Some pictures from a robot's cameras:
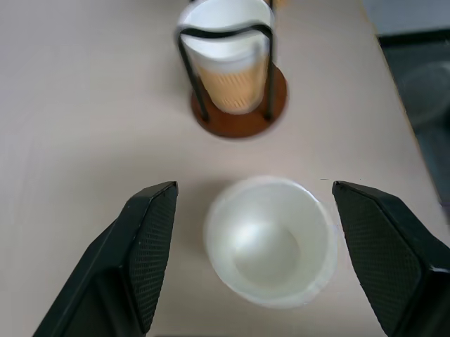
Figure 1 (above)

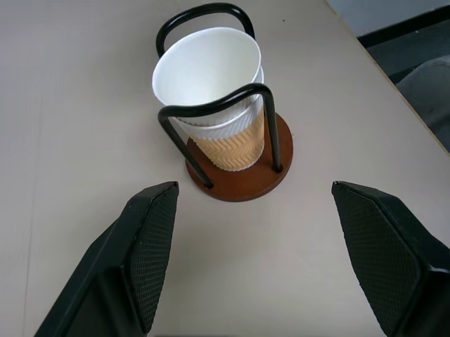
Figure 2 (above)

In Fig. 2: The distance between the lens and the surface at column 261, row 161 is 9.8 inches.
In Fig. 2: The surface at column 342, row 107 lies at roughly 10.4 inches from the camera.
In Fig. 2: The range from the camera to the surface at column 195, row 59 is 7.9 inches.
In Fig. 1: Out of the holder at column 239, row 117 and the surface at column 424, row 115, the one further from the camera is the surface at column 424, row 115.
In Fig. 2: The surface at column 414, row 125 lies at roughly 9.6 inches from the camera.
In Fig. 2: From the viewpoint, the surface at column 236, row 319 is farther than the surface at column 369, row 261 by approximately 5.2 inches.
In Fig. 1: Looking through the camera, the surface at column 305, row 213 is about 7.2 inches away.
